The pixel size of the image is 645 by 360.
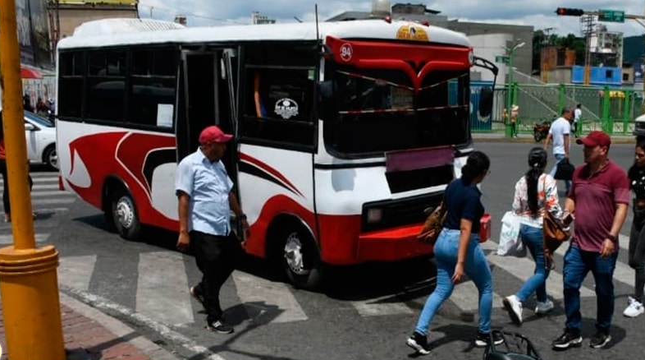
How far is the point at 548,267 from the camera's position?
21.6 feet

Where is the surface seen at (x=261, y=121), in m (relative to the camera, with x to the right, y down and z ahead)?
(-0.66, -0.63, 7.61)

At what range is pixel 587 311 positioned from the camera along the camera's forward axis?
7030 mm

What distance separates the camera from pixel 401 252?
7.13m

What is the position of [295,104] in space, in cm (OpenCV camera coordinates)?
(-27, -76, 719)

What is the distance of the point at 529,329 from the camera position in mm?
6498

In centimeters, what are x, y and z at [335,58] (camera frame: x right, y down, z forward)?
(12, -117, 680)

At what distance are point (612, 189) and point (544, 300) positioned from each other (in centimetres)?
168

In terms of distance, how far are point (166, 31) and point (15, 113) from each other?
4454 millimetres

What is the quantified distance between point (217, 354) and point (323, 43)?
9.99ft

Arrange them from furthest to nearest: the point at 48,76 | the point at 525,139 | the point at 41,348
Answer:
the point at 48,76 → the point at 525,139 → the point at 41,348

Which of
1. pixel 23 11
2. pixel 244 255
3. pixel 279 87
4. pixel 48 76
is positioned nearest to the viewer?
pixel 279 87

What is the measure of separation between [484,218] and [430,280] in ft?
3.04

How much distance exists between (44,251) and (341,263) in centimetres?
301

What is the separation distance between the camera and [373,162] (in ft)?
23.4

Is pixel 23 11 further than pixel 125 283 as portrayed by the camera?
Yes

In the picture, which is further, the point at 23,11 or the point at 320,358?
the point at 23,11

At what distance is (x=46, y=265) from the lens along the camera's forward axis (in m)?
4.82

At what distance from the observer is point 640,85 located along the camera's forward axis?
252ft

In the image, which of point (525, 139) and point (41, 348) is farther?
point (525, 139)

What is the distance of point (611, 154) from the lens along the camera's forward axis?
2545 centimetres

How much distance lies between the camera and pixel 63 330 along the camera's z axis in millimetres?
5932

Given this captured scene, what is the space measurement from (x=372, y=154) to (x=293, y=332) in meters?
1.96
